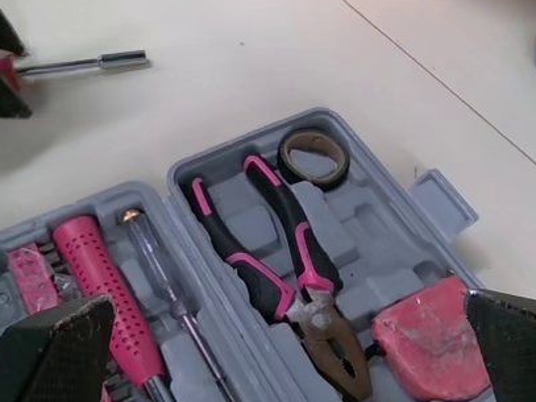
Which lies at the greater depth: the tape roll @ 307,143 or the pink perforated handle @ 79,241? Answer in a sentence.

For the tape roll @ 307,143 versus the pink perforated handle @ 79,241, the deeper object is the tape roll.

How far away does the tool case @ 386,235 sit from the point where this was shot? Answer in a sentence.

The distance between the lens and the tool case @ 386,235 is 29.5 centimeters.

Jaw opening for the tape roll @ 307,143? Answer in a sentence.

To grasp the tape roll @ 307,143, the gripper must open about 4.3 centimeters.

